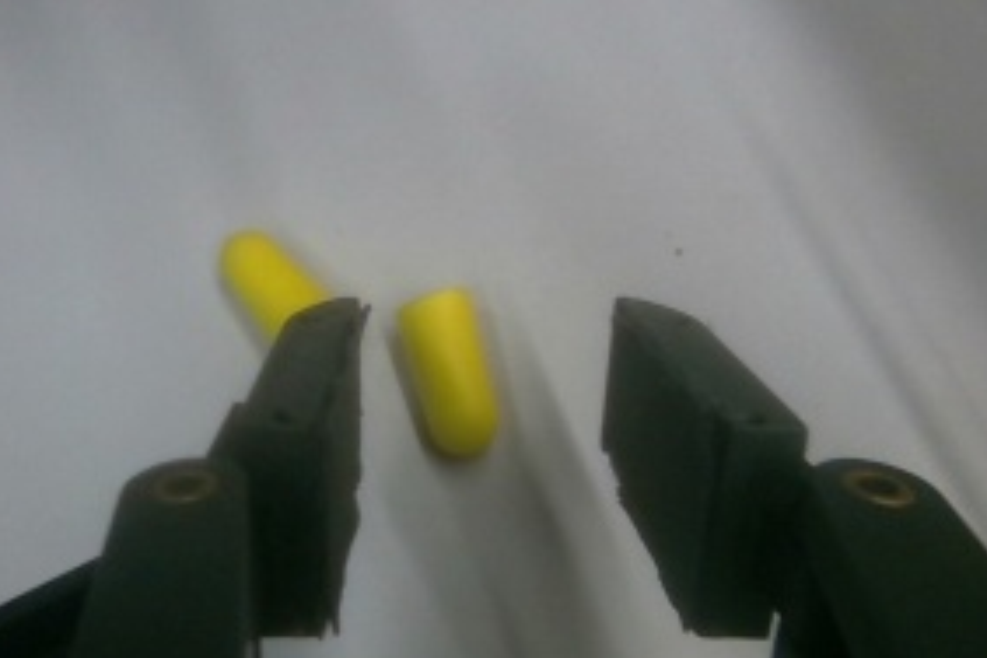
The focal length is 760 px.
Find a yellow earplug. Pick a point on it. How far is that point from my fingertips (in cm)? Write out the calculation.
Where the fingertips would meet: pixel (474, 362), depth ≈ 11.2 cm
Yellow earplug: pixel (446, 355), depth ≈ 12.0 cm
Forward = object depth − fingertip depth = 12.0 − 11.2 = 0.8 cm
Right of the fingertips ≈ -0.4 cm
Down from the fingertips ≈ -0.1 cm
Straight-line distance = √(forward² + right² + down²) = √(0.8² + (-0.4)² + (-0.1)²) = 0.9 cm
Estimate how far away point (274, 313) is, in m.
0.12
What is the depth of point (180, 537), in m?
0.06
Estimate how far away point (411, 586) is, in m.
0.11
